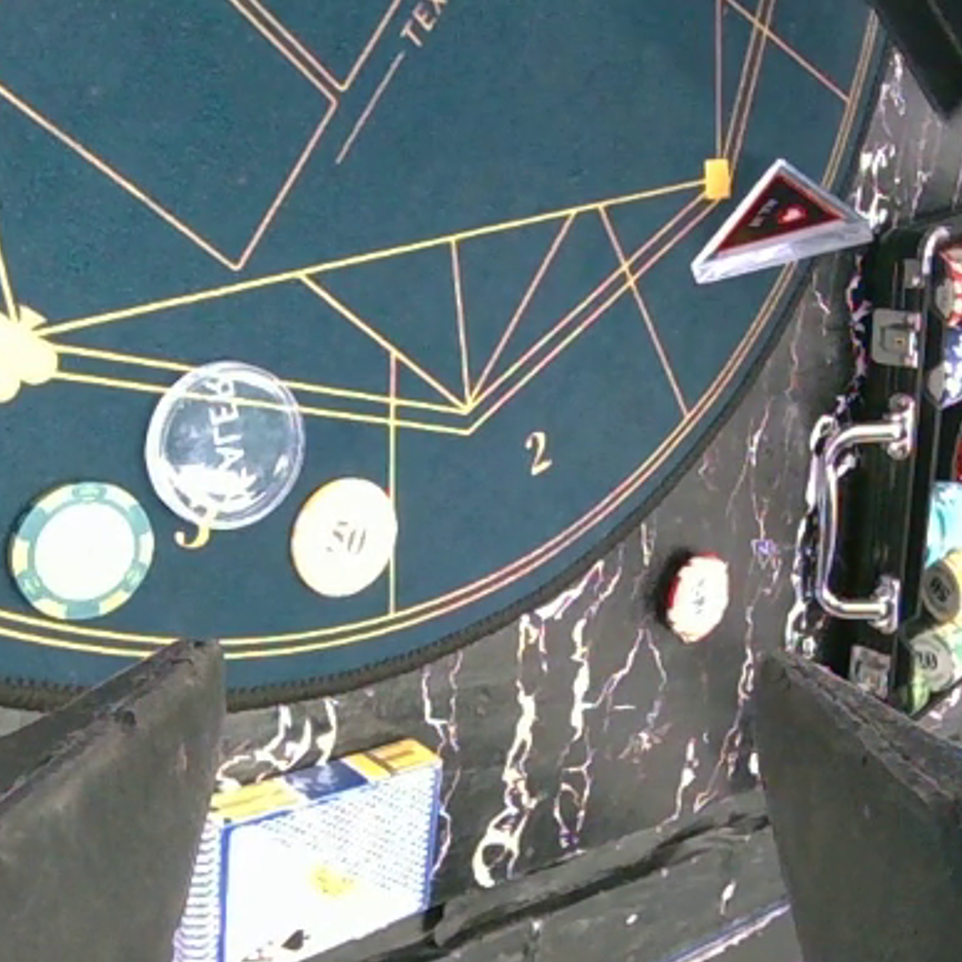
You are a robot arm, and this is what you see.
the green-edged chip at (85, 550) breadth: 40 millimeters
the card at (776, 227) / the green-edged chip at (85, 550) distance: 298 millimeters
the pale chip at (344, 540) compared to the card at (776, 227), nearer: the pale chip
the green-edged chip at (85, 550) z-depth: 300 millimeters
